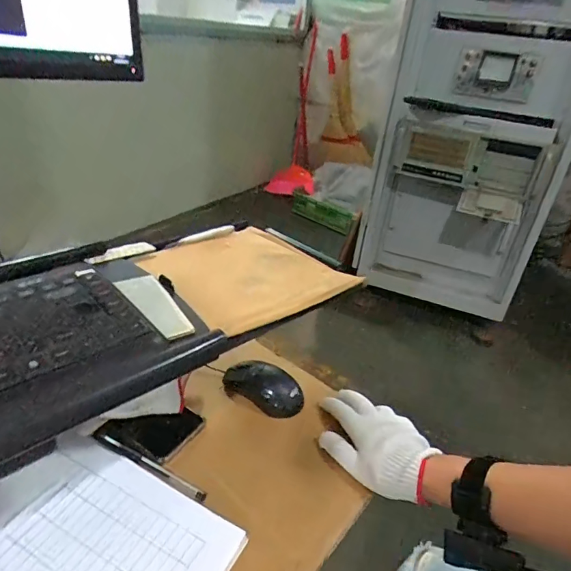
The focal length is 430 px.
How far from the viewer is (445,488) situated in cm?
42.8

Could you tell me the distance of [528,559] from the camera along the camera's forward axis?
1.275ft

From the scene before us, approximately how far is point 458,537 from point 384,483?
0.083m

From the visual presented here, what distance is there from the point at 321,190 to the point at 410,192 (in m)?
0.960

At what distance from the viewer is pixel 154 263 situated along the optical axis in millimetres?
505

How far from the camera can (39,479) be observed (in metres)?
0.440

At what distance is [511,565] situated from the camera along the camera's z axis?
394 millimetres

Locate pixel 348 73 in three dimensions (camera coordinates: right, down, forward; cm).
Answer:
(31.9, -107.0, 218.7)

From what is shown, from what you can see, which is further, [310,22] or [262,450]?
[310,22]

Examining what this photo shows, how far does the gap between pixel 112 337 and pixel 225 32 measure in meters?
1.927

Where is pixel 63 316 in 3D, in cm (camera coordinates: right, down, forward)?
(-18.2, 2.5, 35.4)

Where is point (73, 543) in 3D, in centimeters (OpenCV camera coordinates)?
(-19.4, 23.6, 39.6)

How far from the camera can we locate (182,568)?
0.384 meters

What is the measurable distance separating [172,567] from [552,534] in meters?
0.332

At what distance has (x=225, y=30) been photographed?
1.884m

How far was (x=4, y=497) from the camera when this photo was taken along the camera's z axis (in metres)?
0.422

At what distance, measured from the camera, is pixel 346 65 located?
2.217 meters

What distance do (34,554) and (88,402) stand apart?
7.48 inches

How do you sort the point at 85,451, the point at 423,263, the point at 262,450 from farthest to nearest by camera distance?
the point at 423,263
the point at 262,450
the point at 85,451

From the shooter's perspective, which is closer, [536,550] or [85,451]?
[536,550]

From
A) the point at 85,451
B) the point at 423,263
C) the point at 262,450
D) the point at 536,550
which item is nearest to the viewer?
the point at 536,550

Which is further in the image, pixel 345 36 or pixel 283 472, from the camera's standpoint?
pixel 345 36

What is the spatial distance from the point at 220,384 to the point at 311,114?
241.1cm
